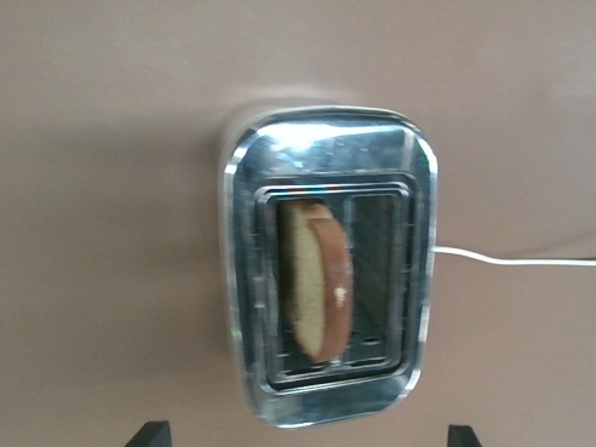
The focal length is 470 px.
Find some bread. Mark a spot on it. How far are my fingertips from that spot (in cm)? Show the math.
Where the fingertips would meet: at (315, 435), depth ≈ 16.4 cm
Bread: at (316, 281), depth ≈ 29.8 cm
Forward = object depth - fingertip depth = 29.8 - 16.4 = 13.4 cm
Right of the fingertips ≈ -0.8 cm
Down from the fingertips ≈ -4.9 cm
Total distance = √(forward² + right² + down²) = √(13.4² + (-0.8)² + (-4.9)²) = 14.3 cm
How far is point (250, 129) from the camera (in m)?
0.301
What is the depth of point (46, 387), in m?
0.498
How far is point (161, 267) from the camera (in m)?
0.489
